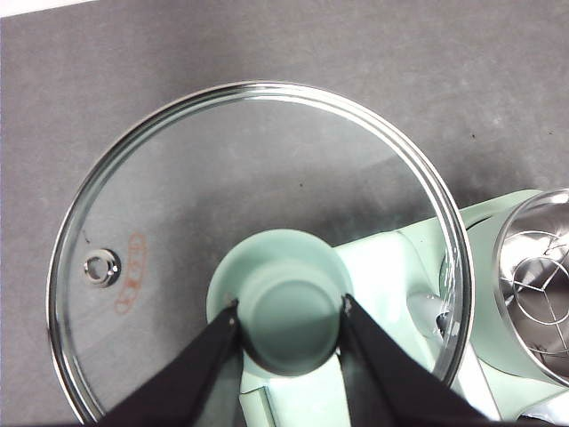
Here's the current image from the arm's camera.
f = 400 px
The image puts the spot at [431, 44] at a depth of 525 mm.
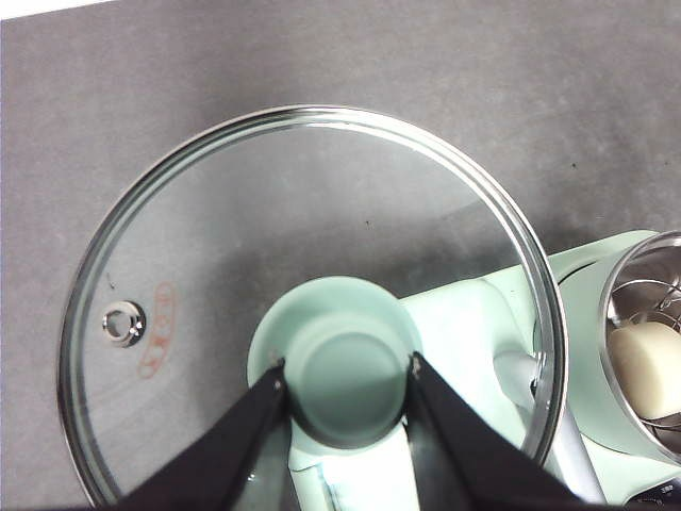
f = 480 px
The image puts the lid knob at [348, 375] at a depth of 102 mm.
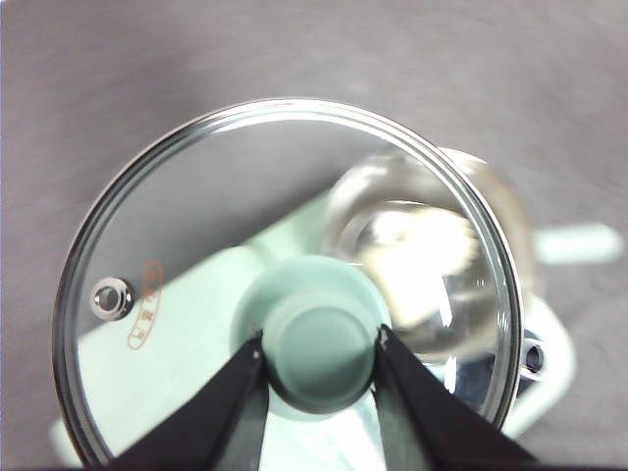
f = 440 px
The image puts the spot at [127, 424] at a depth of 230 mm.
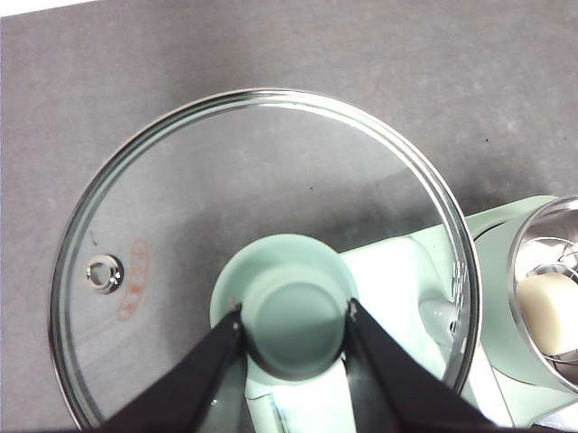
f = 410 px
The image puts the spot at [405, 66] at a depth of 511 mm.
